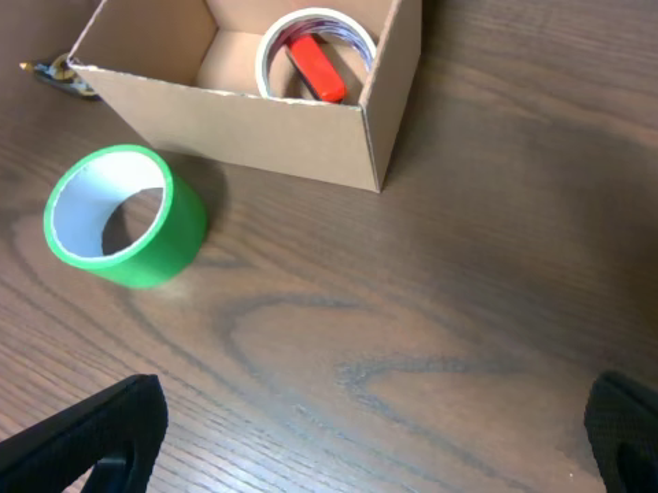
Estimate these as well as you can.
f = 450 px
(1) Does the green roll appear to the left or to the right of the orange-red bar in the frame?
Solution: left
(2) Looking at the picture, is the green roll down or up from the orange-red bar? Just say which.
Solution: down
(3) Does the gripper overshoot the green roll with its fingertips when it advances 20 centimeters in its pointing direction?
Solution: no
